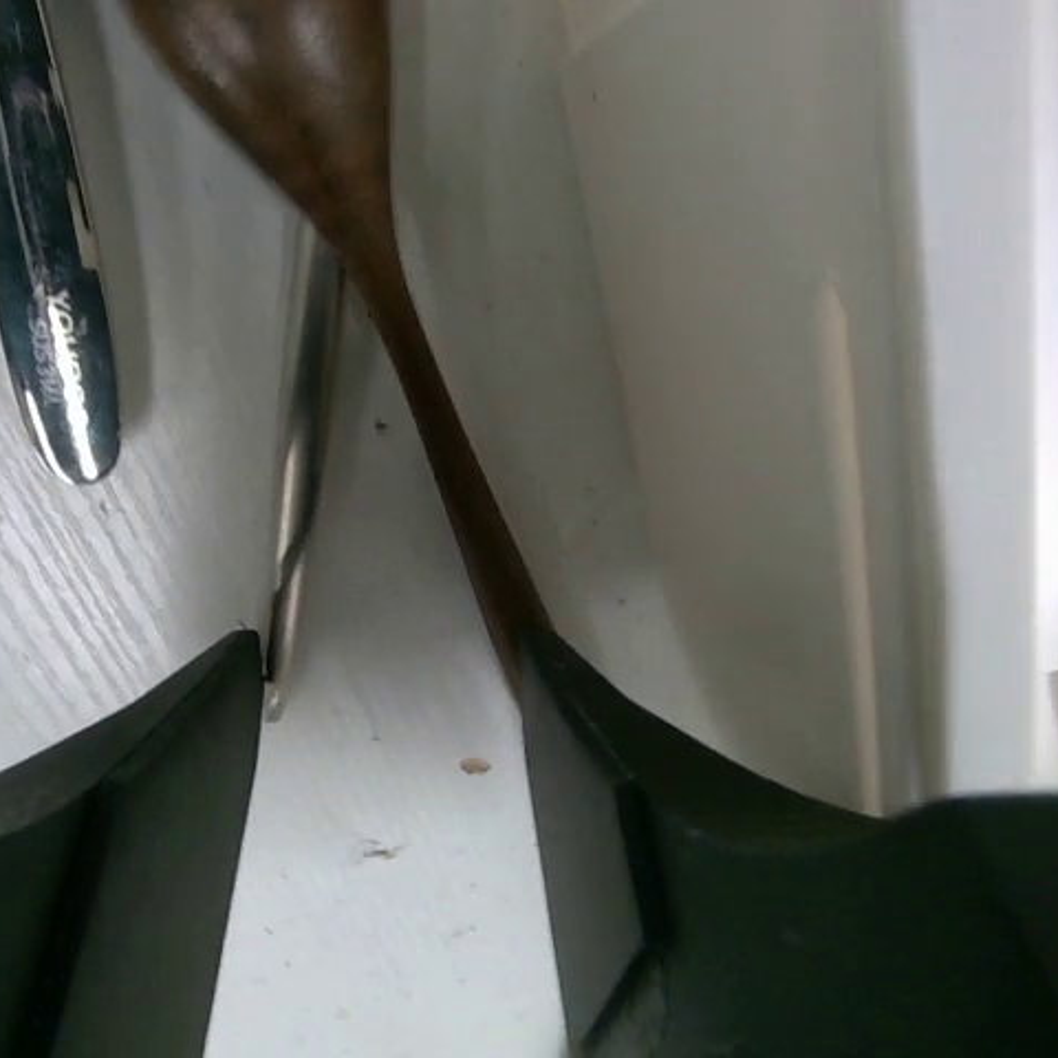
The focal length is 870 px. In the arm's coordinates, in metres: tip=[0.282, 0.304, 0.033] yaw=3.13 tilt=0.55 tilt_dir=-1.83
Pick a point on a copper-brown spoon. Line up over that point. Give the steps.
Copper-brown spoon: at (292, 76)
Going straight down, the gripper lands at: (386, 632)
Gap right in the picture: about -0.012 m
Gap up in the picture: about 0.087 m
Picture right, in the arm's axes = (cos(yaw), sin(yaw)) = (cos(3.13), sin(3.13)) = (-1.000, 0.012)
Picture up, in the arm's axes = (-sin(yaw), cos(yaw)) = (-0.012, -1.000)
Move = gap right * picture right + gap up * picture up = -0.012 * (-1.000, 0.012) + 0.087 * (-0.012, -1.000) = (0.011, -0.087) m
Goal = tip + move = (0.282, 0.304) + (0.011, -0.087) = (0.293, 0.217) m
Length of the move = sqrt(0.011^2 + (-0.087)^2) = 0.088 m
Lined up to begin with (within 0.02 m)? 0.088 >= 0.02, so no
